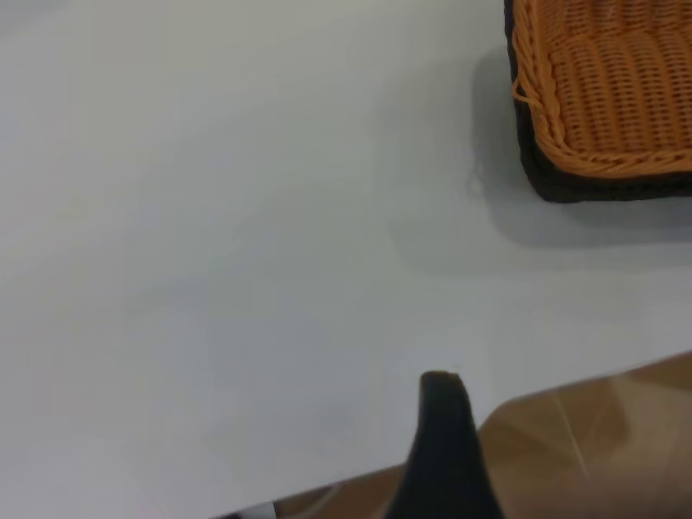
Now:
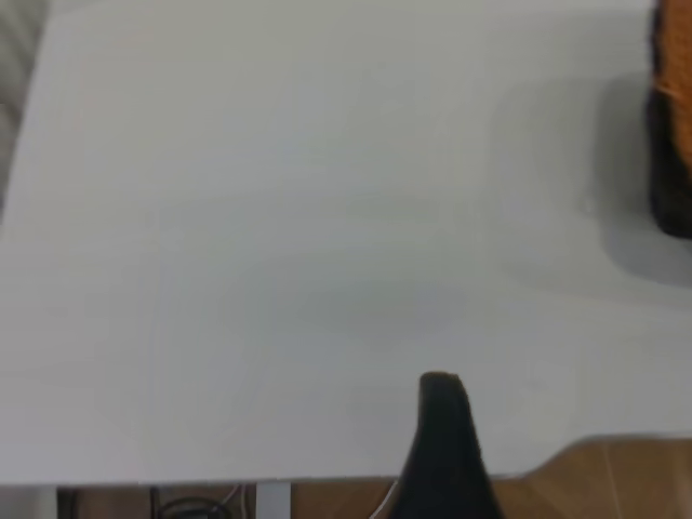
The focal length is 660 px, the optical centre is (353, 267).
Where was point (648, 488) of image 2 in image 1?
hidden
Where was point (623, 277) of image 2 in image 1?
[514, 250]
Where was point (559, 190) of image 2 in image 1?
[446, 179]
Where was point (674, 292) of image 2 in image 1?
[559, 255]
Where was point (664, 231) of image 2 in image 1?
[544, 200]
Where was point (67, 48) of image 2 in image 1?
out of view
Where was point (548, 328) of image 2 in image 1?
[458, 311]
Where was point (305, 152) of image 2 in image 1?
[205, 187]
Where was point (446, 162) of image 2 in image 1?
[340, 171]
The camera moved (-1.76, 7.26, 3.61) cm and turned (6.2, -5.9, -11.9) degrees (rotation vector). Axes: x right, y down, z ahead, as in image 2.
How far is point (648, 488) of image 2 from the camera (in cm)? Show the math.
Match in image 1: hidden, so can't triangulate
Depth ≈ 136.0 cm
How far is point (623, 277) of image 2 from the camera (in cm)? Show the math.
Match in image 1: (514, 250)
Lens distortion: small
Corrected for the turn = (514, 250) rotated by (-6.2, 5.9, 11.9) degrees = (581, 364)
Parallax in y = 364 − 277 = 87 px
Pixels from centre = 364 − 267 = 97 px
Depth = (focal length × move down − pixels from centre × move ahead) / parallax = (660 × 7.26 − 97 × 3.61) / 87 = (4791.6 − 350.17) / 87 = 4441.43 / 87 = 51.1 cm
